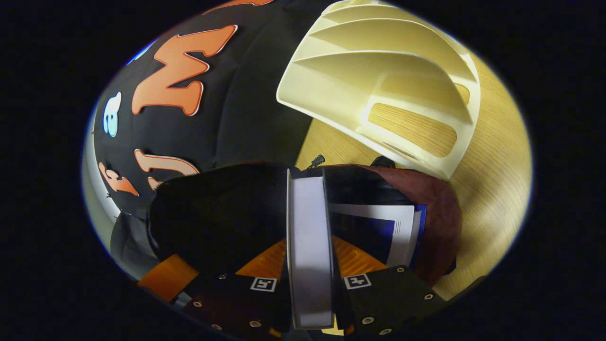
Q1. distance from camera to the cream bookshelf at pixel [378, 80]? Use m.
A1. 0.217

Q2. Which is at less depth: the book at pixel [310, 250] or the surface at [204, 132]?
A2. book at pixel [310, 250]

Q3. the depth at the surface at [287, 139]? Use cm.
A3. 51.5

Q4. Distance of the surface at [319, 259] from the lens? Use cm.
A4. 10.1

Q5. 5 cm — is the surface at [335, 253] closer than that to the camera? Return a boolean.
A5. false

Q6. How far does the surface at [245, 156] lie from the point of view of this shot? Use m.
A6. 0.487

